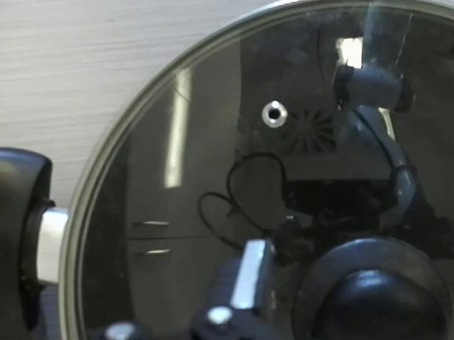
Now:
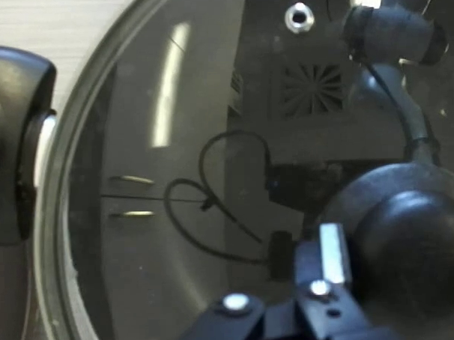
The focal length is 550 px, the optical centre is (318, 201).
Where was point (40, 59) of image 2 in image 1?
[36, 155]
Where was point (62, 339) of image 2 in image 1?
out of view
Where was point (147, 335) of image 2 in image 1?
out of view
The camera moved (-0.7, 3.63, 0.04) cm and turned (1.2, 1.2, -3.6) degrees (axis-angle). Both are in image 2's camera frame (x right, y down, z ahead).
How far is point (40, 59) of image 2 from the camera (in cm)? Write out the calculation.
Match in image 1: (36, 155)
Lens distortion: small
Without the rotation = (36, 155) rotated by (-1.2, -1.2, 3.6) degrees = (25, 148)
Shift in y = 148 − 59 = 89 px
Pixels from centre = 148 − 201 = -53 px
Depth = (focal length × move down − pixels from centre × move ahead) ÷ shift = (550 × 3.63 − (-53) × 0.04) ÷ 89 = (1996.5 − (-2.12)) ÷ 89 = 1998.62 ÷ 89 = 22.5 cm
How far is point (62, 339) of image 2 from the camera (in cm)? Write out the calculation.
Match in image 1: out of view, so can't triangulate
Estimated depth ≈ 19.3 cm
